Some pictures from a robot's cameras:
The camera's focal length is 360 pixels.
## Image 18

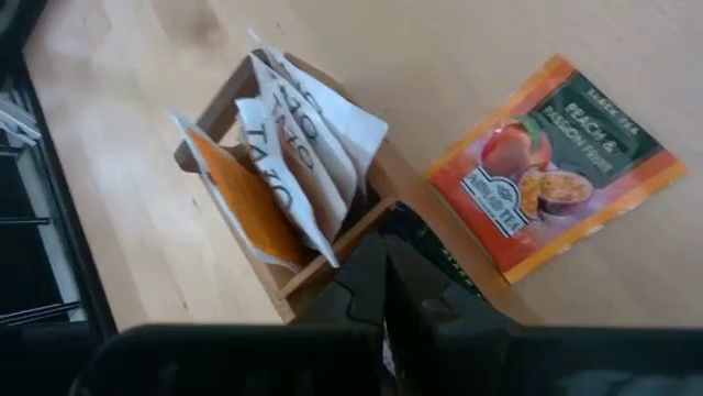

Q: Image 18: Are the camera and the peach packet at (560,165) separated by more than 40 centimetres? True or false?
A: False.
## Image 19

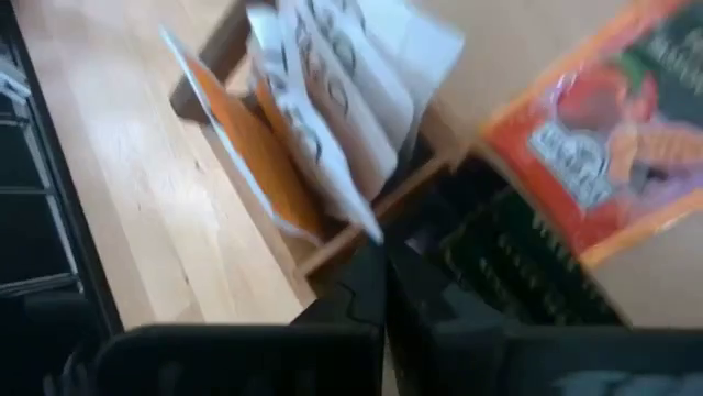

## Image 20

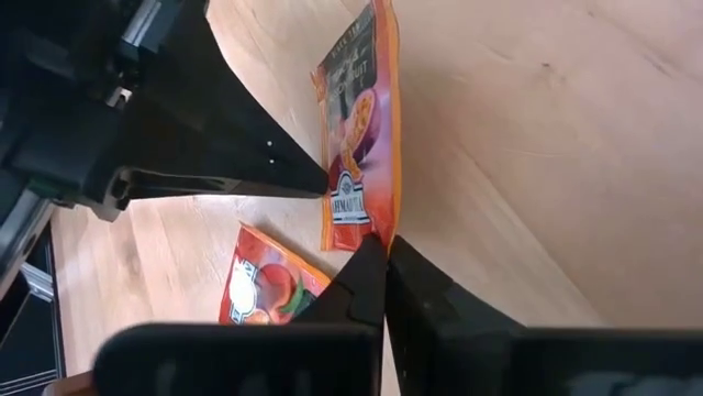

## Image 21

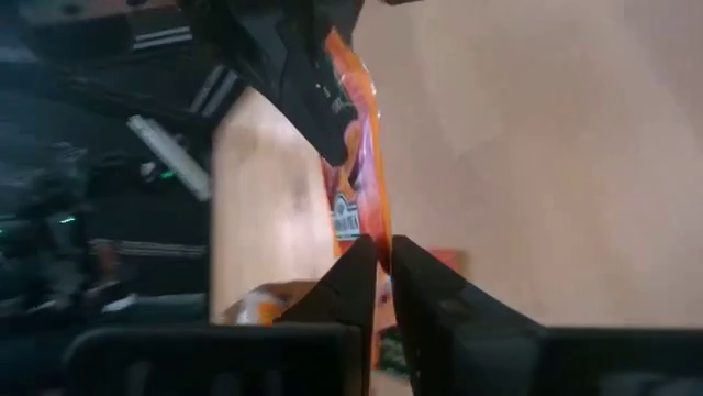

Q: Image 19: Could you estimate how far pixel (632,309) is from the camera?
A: Around 11.9 centimetres.
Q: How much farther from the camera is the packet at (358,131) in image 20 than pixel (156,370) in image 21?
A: 7.9 centimetres.
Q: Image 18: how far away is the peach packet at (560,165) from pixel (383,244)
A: Around 9.8 centimetres.
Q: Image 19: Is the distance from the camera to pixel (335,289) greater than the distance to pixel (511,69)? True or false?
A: False.
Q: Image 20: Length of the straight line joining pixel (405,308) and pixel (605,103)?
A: Around 7.0 centimetres.
